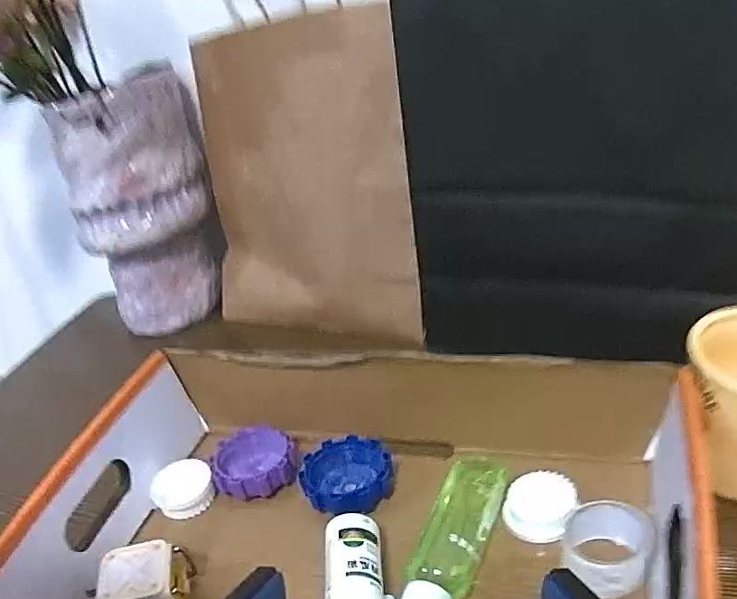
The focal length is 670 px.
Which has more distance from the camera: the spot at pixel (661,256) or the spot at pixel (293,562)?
The spot at pixel (661,256).
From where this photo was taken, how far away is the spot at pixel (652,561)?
28.7 cm.
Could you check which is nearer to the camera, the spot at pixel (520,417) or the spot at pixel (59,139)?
The spot at pixel (520,417).
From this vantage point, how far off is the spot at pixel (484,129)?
42.7 cm.
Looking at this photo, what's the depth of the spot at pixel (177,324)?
63.0 cm.
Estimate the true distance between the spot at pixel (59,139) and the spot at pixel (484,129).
36.6 cm.
